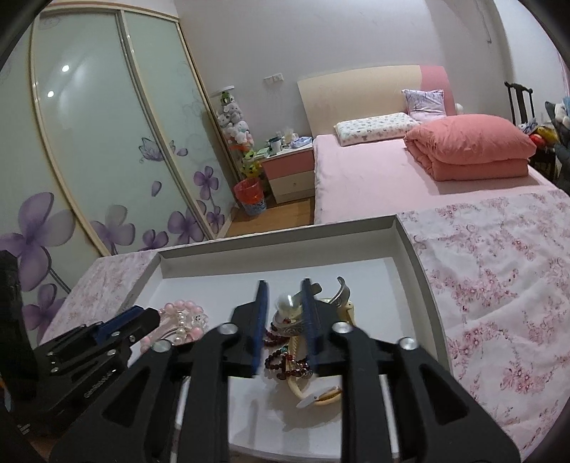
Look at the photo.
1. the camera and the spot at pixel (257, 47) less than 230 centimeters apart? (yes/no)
yes
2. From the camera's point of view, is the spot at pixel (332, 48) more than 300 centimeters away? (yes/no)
no
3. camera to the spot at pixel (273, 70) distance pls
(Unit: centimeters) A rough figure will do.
I'd estimate 162 centimeters.
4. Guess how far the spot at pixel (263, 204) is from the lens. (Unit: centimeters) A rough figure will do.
Close to 200 centimeters.
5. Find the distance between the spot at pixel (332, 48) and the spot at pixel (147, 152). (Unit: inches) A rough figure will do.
I get 68 inches.
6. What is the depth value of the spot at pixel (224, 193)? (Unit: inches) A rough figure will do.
The spot at pixel (224, 193) sits about 79 inches away.
